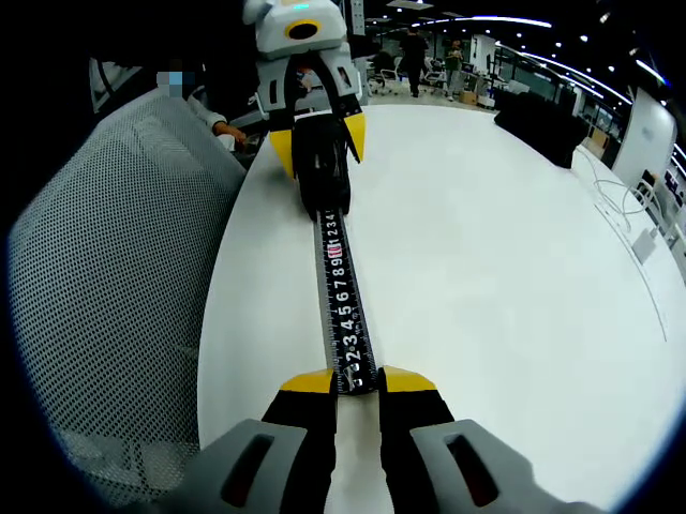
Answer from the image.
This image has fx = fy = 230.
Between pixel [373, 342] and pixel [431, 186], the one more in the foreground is pixel [373, 342].
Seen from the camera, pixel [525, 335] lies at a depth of 0.129 metres.
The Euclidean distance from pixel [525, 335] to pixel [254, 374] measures 0.196 metres.
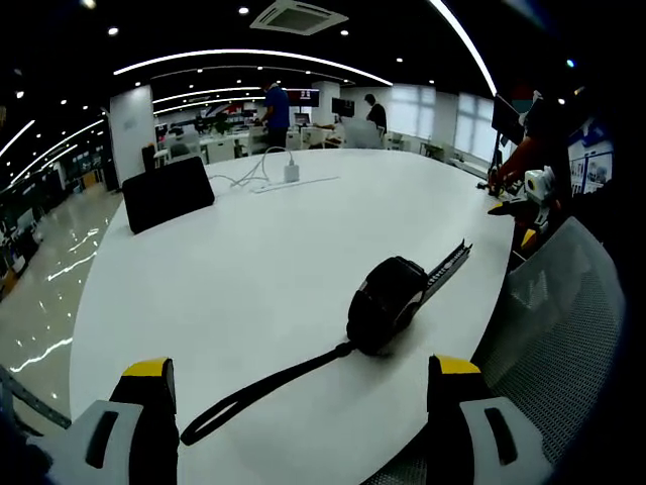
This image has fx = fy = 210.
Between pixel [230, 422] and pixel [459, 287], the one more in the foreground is pixel [230, 422].
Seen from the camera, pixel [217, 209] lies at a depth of 0.457 metres.
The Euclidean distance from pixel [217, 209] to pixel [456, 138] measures 5.589 metres.
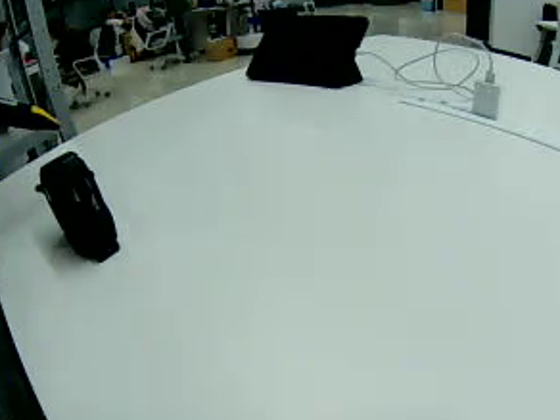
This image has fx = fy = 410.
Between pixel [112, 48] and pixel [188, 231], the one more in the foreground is pixel [188, 231].
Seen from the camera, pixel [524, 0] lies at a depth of 3.810 metres.
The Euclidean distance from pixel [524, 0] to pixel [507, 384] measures 5.291 metres.
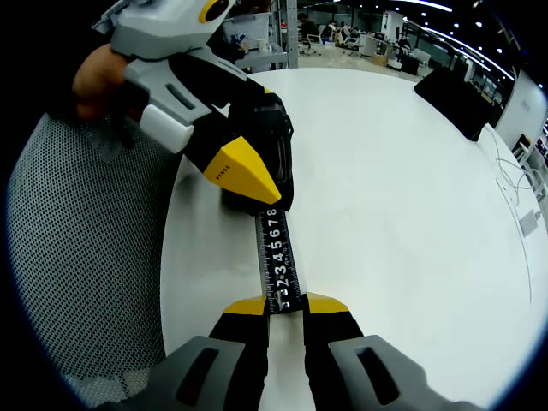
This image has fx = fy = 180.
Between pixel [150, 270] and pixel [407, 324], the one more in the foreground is pixel [407, 324].
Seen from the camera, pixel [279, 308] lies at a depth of 0.111 metres.
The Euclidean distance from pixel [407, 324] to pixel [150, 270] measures 0.253 metres.
